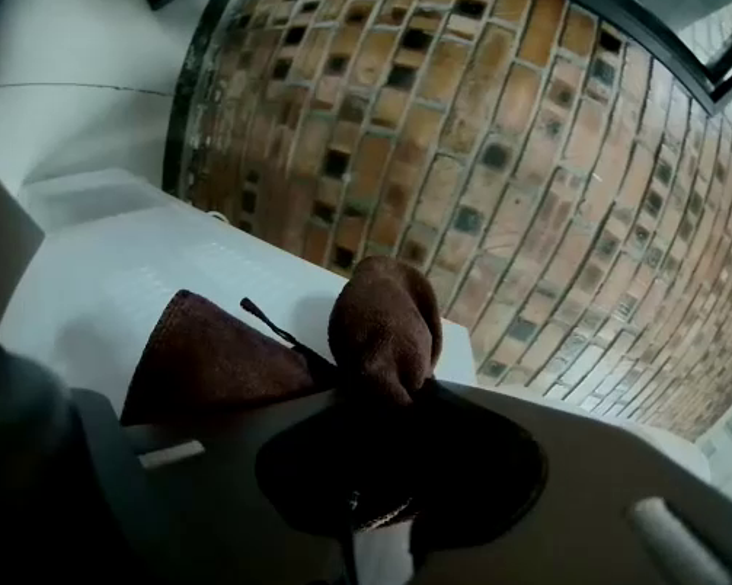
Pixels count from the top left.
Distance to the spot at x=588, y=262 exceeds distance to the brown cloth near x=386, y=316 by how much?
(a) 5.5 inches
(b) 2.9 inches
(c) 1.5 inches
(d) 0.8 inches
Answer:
a
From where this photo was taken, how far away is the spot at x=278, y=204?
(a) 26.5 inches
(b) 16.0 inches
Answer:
b
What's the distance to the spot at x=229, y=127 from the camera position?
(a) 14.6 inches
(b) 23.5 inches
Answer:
a
